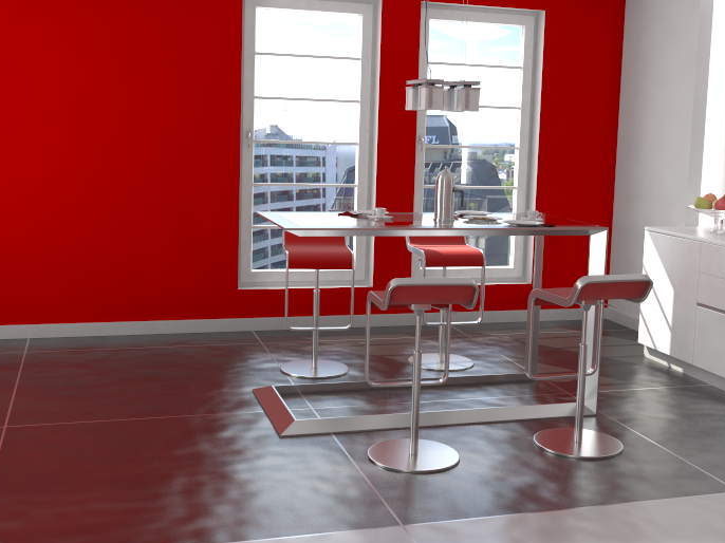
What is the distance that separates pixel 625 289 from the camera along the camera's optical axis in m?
4.25

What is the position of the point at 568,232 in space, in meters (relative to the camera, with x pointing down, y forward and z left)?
(-0.20, 4.81, -1.06)

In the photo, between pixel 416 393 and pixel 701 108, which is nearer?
pixel 416 393

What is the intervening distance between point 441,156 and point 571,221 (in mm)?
2144

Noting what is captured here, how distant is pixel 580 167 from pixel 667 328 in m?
1.79

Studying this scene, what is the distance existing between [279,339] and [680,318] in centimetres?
265

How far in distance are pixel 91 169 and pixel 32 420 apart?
218cm

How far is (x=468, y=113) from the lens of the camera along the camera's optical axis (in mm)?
7102

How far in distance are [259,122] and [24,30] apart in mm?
1655

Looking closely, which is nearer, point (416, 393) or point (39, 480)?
point (39, 480)

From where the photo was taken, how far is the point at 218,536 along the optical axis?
11.2 ft

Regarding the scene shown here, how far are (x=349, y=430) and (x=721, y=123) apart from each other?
365 cm

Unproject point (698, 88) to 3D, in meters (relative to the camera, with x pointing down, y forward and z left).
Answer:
(-1.27, 6.40, -2.32)

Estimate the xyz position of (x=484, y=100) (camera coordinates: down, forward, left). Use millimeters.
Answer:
(-1310, 7121, -936)

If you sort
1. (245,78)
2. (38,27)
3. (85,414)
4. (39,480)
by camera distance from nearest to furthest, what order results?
1. (39,480)
2. (85,414)
3. (38,27)
4. (245,78)

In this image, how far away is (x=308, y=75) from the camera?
264 inches

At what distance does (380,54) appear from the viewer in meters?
6.71

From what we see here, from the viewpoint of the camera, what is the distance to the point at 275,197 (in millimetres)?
6789

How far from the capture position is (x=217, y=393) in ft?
17.0

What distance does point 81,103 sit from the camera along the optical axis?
6.20m

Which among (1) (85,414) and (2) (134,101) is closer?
(1) (85,414)

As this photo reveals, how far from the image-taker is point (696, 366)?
569 cm

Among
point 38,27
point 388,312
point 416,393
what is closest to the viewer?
point 416,393
